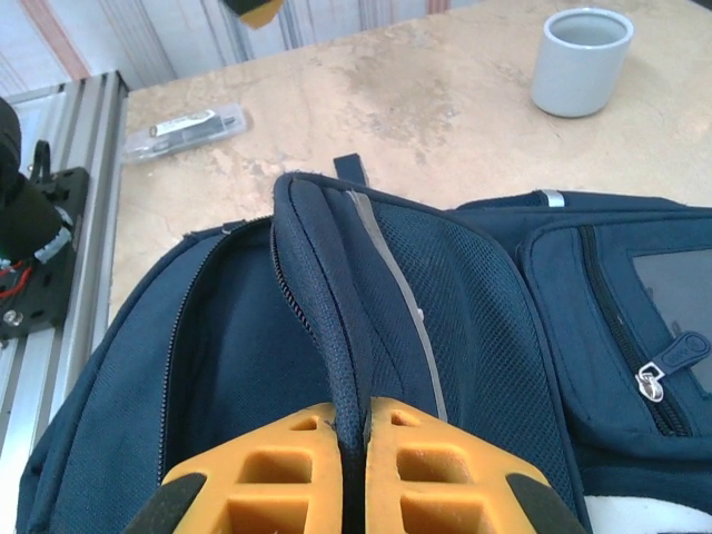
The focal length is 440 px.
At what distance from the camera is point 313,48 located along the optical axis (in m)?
0.571

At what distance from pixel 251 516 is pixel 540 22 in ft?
2.066

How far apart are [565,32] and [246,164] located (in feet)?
1.088

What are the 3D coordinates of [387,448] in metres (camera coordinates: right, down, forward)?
(0.005, 0.030, 0.070)

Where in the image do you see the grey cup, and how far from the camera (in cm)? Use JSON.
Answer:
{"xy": [580, 61], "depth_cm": 37.1}

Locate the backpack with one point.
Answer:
(491,278)

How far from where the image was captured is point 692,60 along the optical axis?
45.1cm

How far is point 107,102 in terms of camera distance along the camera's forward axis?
0.550 meters

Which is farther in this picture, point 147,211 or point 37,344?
point 147,211

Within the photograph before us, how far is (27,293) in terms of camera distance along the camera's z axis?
14.17 inches

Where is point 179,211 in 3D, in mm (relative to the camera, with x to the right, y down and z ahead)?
(-171, -52, 415)

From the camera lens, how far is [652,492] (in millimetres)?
205

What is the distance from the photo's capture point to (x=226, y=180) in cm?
43.5

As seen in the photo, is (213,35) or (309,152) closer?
(309,152)

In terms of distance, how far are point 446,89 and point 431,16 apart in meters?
0.174

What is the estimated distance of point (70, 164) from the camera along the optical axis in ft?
1.582

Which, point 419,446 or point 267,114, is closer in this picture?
point 419,446

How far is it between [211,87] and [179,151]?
12.7 cm

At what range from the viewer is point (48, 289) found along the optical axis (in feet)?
1.184
